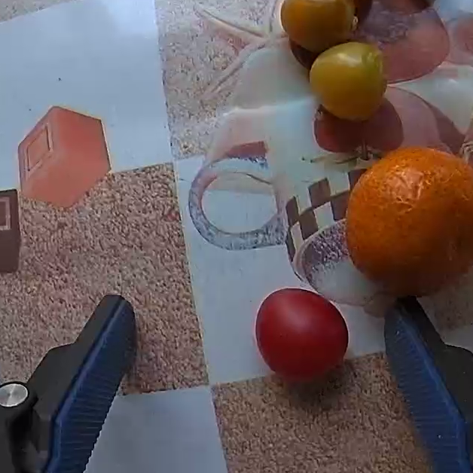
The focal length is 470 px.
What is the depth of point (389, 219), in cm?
10.0
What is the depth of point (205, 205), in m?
0.13
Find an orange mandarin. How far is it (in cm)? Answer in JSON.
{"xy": [417, 221], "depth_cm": 9.8}
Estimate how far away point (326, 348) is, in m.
0.11
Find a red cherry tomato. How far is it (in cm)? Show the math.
Location: (300, 334)
Edges: (254, 335), (348, 335)
Span in the image = 348 − 254 = 94 px
Real span ≈ 2.3 cm
Distance from the camera = focal length × real span / span in the image = 470 × 2.3 / 94 = 11.5 cm
